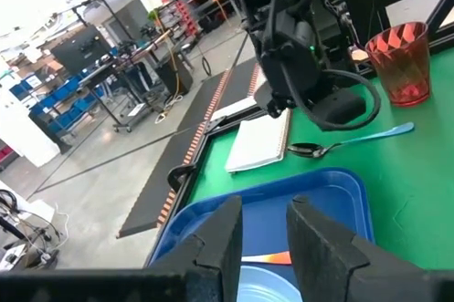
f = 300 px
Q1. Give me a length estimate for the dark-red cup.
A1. Around 0.142 m long.

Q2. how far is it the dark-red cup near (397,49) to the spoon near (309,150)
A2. My estimate is 0.217 m.

